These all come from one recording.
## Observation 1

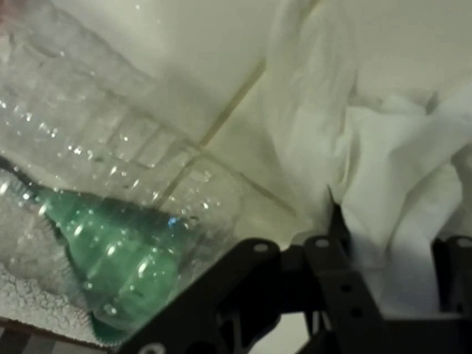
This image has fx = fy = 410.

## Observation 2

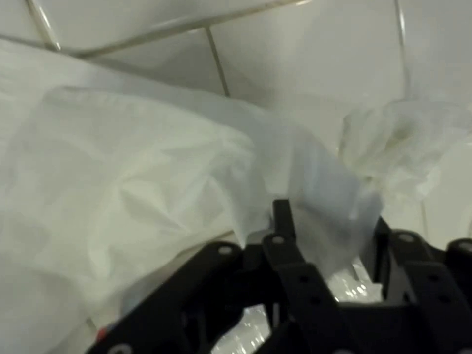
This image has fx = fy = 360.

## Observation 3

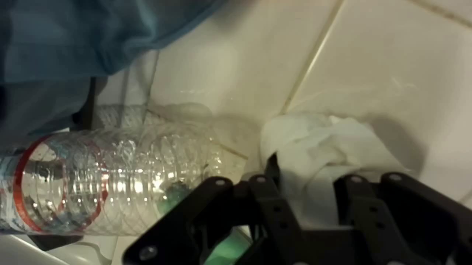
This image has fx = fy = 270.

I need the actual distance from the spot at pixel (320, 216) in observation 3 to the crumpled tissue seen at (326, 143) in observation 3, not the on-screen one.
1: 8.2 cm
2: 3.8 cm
2: 3.8 cm
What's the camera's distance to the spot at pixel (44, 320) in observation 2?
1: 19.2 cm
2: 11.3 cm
1: 19.2 cm
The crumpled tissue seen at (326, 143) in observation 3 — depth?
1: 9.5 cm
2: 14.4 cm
2: 14.4 cm
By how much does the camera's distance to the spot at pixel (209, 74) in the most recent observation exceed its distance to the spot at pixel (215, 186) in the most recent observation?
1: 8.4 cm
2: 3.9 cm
2: 3.9 cm
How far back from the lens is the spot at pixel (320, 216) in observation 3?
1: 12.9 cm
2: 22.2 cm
1: 12.9 cm
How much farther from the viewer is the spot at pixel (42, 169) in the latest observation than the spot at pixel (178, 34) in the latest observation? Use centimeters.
2.0 cm.
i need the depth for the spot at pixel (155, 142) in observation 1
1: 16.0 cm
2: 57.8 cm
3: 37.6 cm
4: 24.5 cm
1: 16.0 cm
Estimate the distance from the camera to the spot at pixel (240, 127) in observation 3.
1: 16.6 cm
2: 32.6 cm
1: 16.6 cm
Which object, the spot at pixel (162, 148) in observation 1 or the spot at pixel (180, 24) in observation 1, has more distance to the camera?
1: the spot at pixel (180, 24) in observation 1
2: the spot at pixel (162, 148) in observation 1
2: the spot at pixel (162, 148) in observation 1
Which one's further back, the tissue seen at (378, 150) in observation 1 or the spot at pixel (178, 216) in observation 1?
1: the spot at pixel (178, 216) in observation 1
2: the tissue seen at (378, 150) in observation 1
1: the spot at pixel (178, 216) in observation 1
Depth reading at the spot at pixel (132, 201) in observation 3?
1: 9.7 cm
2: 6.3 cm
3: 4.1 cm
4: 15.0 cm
4: 15.0 cm
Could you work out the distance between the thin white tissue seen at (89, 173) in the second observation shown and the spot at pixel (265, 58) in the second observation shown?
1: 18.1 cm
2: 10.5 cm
2: 10.5 cm
